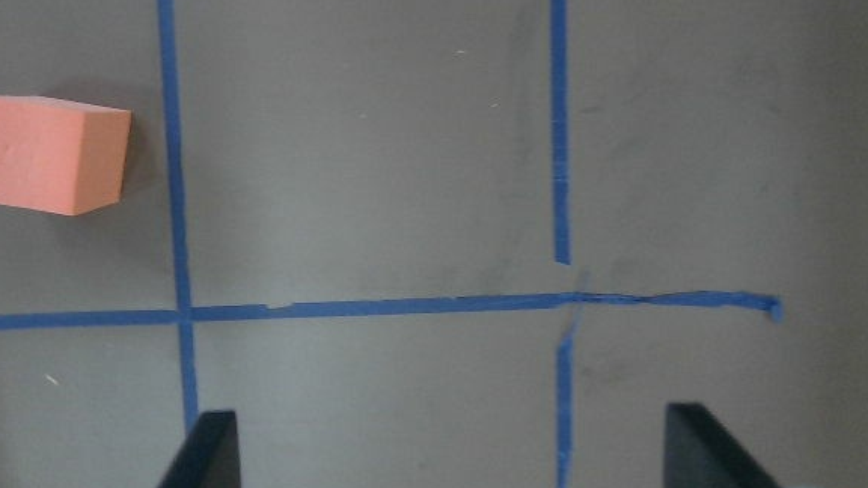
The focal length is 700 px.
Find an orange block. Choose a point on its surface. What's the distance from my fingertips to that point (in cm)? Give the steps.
Where the fingertips would meet: pixel (447, 423), depth ≈ 16.0 cm
Orange block: pixel (48, 154), depth ≈ 38.6 cm
Forward = object depth - fingertip depth = 38.6 - 16.0 = 22.6 cm
Right of the fingertips ≈ -20.2 cm
Down from the fingertips ≈ -6.7 cm
Distance = √(forward² + right² + down²) = √(22.6² + (-20.2)² + (-6.7)²) = 31.0 cm
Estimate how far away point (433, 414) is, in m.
0.454
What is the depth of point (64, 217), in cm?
45.2
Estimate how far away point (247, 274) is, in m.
0.450
